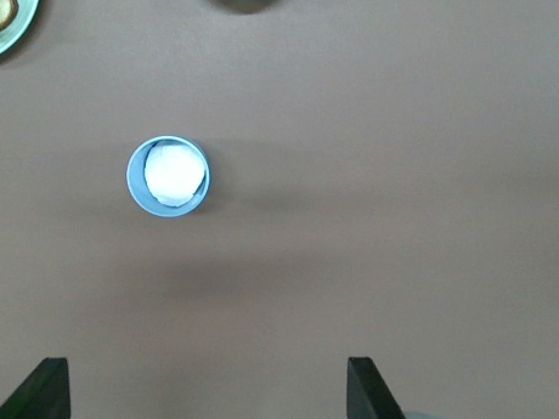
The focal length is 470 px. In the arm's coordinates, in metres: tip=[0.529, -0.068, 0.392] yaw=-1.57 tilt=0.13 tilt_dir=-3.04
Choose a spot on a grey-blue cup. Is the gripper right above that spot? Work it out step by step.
Grey-blue cup: pixel (202, 191)
Going straight down, the gripper lands at: (225, 167)
Error right in the picture ≈ -0.024 m
Error up in the picture ≈ -0.015 m
Picture right, in the arm's axes = (cos(yaw), sin(yaw)) = (cos(-1.57), sin(-1.57)) = (0.001, -1.000)
Picture up, in the arm's axes = (-sin(yaw), cos(yaw)) = (1.000, 0.001)
Move = error right × picture right + error up × picture up = -0.024 × (0.001, -1.000) + (-0.015) × (1.000, 0.001) = (-0.015, 0.024) m
Goal = tip + move = (0.529, -0.068) + (-0.015, 0.024) = (0.514, -0.044) m
Length of the move = √((-0.015)² + 0.024²) = 0.028 m
Lined up (within 0.02 m)? 0.028 ≥ 0.02, so no
